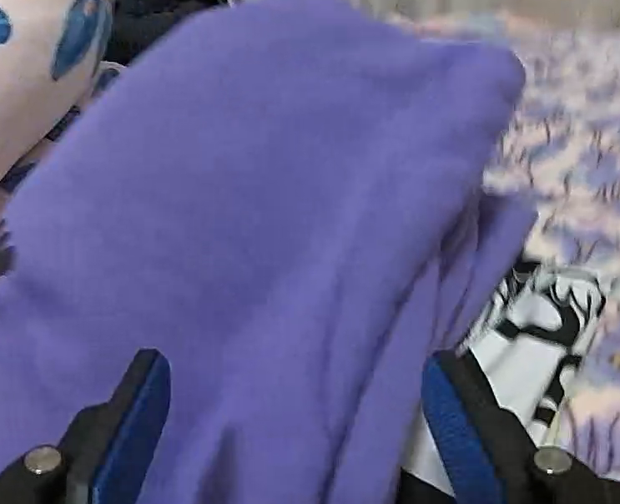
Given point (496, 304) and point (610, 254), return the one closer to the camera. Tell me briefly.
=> Comparing point (496, 304) and point (610, 254), the smaller distance from the camera belongs to point (496, 304).
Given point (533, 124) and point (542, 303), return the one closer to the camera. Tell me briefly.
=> Comparing point (533, 124) and point (542, 303), the smaller distance from the camera belongs to point (542, 303).
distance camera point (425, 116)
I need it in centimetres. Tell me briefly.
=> From where the picture was taken, point (425, 116) is about 20.8 centimetres away.
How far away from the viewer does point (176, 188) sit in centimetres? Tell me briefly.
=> Point (176, 188) is at a depth of 19.3 centimetres.
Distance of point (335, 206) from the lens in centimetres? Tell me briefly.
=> Point (335, 206) appears at a camera distance of 19.2 centimetres.
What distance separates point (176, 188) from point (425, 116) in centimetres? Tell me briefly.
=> The actual distance between point (176, 188) and point (425, 116) is close to 10.8 centimetres.
